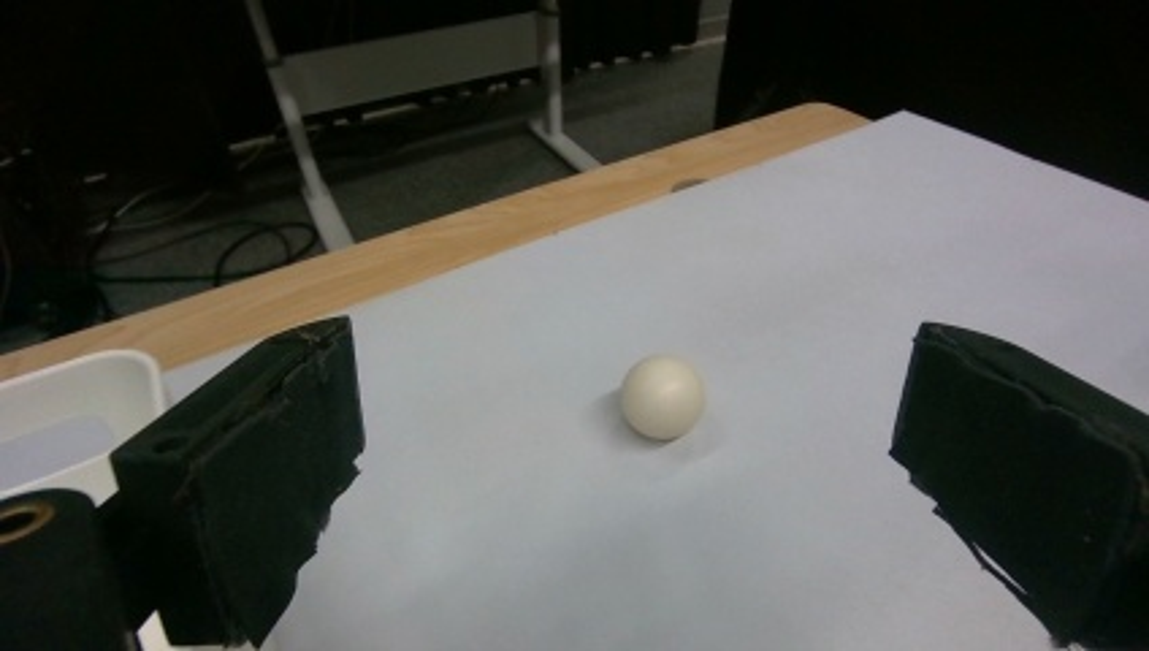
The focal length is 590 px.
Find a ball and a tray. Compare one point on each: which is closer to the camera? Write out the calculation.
Ball: at (662, 397), depth ≈ 26.6 cm
Tray: at (69, 408), depth ≈ 20.5 cm
Comparison: 20.5 < 26.6
Answer: tray
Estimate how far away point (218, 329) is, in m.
0.380
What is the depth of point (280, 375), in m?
0.074
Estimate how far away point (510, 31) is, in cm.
167.6
